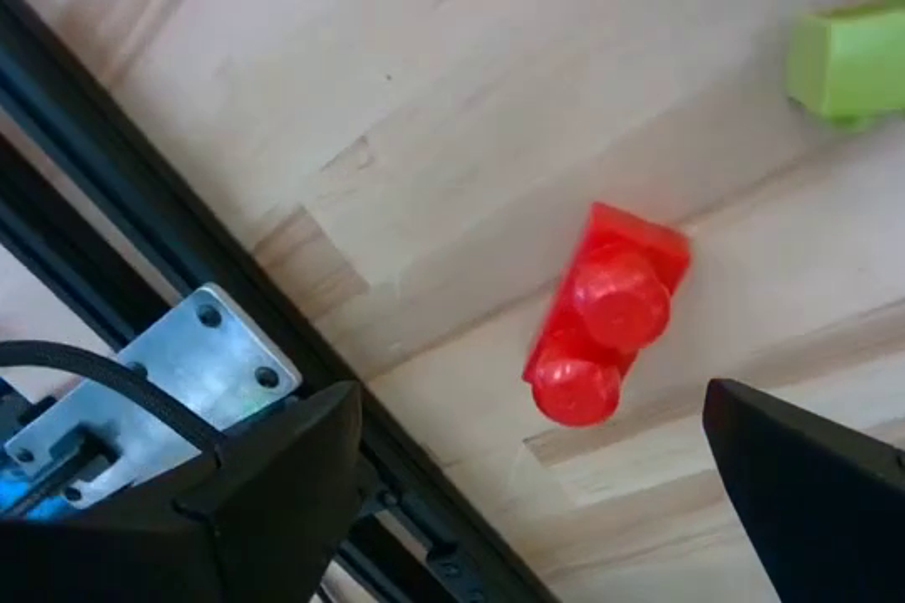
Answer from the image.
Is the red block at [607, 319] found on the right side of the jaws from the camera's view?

yes

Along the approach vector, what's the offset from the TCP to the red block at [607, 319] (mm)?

~39 mm

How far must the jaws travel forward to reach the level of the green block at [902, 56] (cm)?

~2.3 cm

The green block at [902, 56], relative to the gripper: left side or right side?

right

